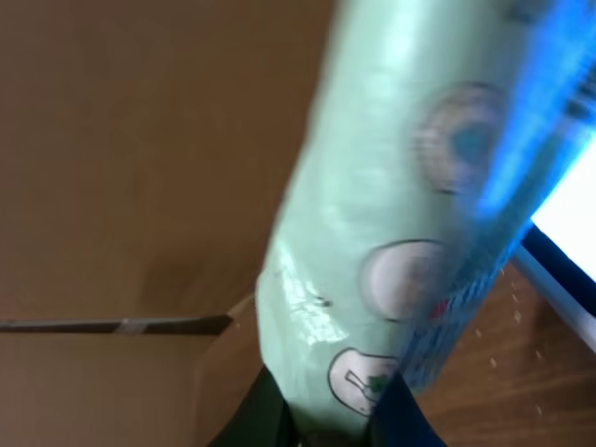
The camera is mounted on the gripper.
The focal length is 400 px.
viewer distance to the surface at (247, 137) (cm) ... 26.2
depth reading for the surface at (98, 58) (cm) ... 20.2
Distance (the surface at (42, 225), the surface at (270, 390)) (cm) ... 32.5
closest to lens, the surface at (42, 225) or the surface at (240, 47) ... surface at (240, 47)
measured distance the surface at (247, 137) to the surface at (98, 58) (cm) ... 9.1
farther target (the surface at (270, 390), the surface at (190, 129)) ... surface at (190, 129)
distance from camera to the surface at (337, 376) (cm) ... 6.2
